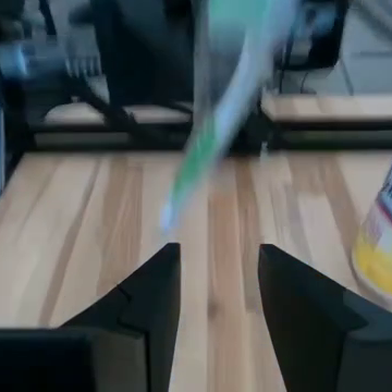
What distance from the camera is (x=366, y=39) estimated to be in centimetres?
305.3

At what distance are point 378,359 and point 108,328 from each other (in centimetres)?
4.1

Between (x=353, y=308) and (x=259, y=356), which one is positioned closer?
(x=353, y=308)

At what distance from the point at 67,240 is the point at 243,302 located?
0.812 ft

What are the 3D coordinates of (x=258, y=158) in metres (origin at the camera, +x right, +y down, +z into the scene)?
(0.103, -0.062, 0.592)

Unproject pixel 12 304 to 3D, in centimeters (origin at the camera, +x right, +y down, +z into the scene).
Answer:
(-21.7, 12.8, 41.0)

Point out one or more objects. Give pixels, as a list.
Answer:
- held toothbrush (213,121)

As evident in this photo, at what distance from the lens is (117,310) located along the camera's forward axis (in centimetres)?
6.5

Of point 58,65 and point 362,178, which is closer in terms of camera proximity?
point 58,65

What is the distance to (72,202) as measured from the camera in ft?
1.730

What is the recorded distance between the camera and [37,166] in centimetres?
59.0

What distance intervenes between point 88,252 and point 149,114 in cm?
30.0

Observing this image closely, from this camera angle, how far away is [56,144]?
610mm

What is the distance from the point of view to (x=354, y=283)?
1.391ft

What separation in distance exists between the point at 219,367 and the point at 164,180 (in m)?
0.292

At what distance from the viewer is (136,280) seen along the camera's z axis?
0.079m

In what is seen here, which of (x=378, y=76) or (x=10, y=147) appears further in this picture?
(x=378, y=76)

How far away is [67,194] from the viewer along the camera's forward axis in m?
0.541
